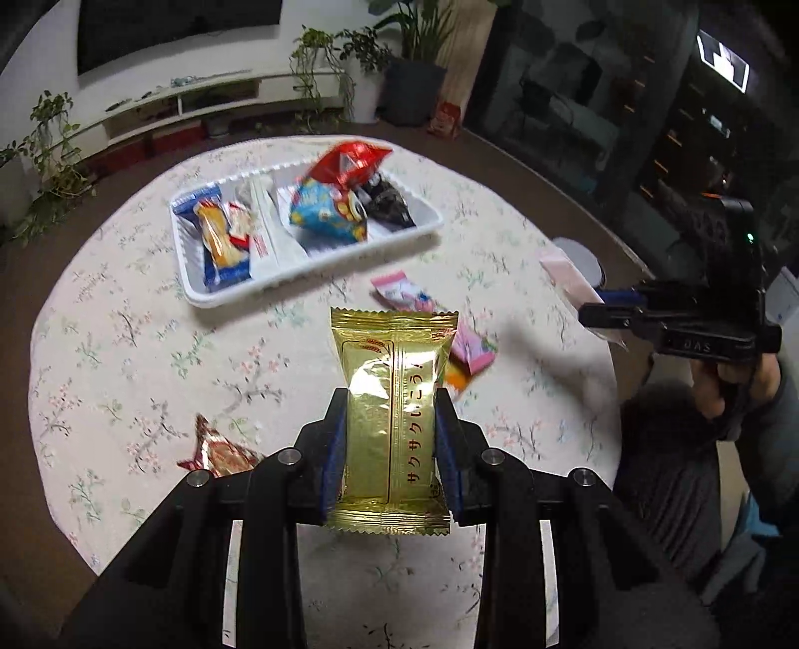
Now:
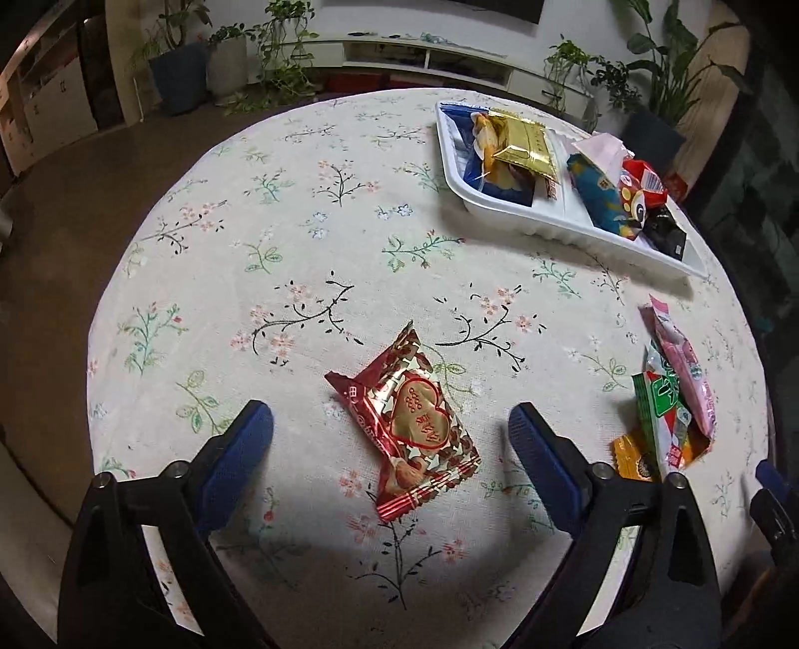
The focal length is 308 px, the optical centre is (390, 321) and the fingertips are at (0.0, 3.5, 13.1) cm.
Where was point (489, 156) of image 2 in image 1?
[214, 245]
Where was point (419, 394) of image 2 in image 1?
[221, 451]
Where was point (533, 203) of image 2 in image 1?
[251, 272]
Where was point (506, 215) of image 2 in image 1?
[233, 295]
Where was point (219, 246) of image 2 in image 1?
[86, 415]
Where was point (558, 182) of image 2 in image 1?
[264, 242]
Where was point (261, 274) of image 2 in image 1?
[118, 423]
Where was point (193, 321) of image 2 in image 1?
[103, 473]
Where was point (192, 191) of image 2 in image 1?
[46, 380]
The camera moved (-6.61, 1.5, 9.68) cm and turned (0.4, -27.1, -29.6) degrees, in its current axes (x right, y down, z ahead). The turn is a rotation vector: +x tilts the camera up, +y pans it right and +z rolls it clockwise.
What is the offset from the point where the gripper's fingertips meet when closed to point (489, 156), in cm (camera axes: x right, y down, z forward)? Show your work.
Match in image 1: (214, 245)
Lens distortion: too large to triangulate
Depth ≈ 21.3 cm
Right of the camera ≈ 7.9 cm
Down from the camera ≈ -13.3 cm
From the fingertips = (right, down, depth) - fingertips = (7.9, -13.3, 21.3) - (0.0, 3.5, 13.1) = (7.9, -16.8, 8.2) cm
Is that point where the fingertips would close? no
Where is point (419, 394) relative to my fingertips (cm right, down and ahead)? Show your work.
Match in image 1: (221, 451)
Lens distortion: too large to triangulate
Depth ≈ 11.8 cm
Right of the camera = (x - centre x) * depth / focal length = (419 - 390) * 11.8 / 308 = 1.1 cm
Down from the camera = (y - centre y) * depth / focal length = (394 - 321) * 11.8 / 308 = 2.8 cm
From the fingertips = (right, down, depth) - fingertips = (1.1, 2.8, 11.8) - (0.0, 3.5, 13.1) = (1.1, -0.7, -1.3) cm
Is that point where the fingertips would close? yes
